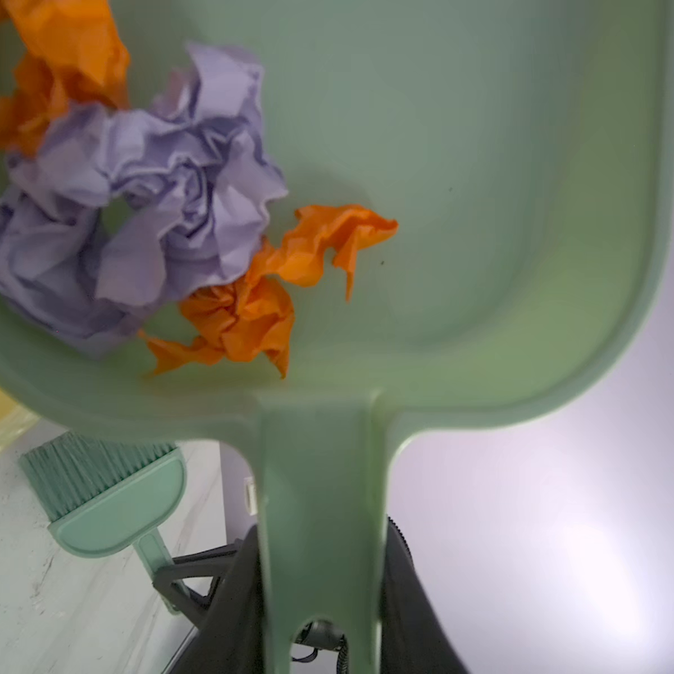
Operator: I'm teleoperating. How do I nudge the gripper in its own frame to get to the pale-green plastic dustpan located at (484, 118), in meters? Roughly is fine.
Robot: It's 0.04 m right, 0.09 m up and 0.04 m forward in the gripper's frame.
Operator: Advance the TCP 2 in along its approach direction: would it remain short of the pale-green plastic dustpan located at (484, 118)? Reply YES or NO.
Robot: NO
